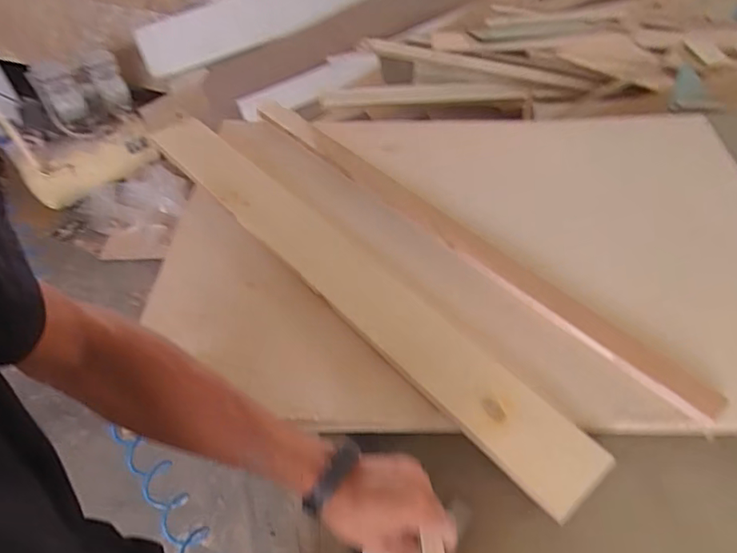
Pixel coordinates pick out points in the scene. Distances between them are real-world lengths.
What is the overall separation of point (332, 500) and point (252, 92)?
2106mm

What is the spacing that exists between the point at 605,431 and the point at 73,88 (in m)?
2.06

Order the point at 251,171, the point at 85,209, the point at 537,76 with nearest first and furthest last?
the point at 251,171 → the point at 537,76 → the point at 85,209

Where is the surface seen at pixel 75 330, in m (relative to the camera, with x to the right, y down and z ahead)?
(-0.205, 0.038, 0.369)

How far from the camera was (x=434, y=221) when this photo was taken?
0.78 meters

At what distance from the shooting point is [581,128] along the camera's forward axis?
105.8 cm

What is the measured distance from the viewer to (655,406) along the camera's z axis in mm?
590

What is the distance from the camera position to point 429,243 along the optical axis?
74.8 cm

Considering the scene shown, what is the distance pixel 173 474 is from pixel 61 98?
135.2 centimetres

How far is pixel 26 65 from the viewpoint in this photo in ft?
6.58

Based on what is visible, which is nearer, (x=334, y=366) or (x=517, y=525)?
(x=517, y=525)

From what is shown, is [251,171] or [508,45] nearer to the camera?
[251,171]

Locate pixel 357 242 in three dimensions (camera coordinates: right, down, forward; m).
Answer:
(-0.016, -0.048, 0.770)

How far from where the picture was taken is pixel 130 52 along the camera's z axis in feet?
6.67

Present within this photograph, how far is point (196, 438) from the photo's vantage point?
1.407 feet

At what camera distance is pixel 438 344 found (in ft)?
2.10

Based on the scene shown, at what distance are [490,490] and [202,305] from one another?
0.46 metres

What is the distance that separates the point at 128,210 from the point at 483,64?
1.42 metres

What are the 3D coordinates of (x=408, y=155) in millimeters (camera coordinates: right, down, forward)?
(78, -230, 1022)

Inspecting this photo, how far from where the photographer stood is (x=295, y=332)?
68.5 centimetres

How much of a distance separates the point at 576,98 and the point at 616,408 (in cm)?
138.0

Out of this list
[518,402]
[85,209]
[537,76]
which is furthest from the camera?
[85,209]

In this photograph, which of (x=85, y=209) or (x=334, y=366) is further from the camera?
(x=85, y=209)
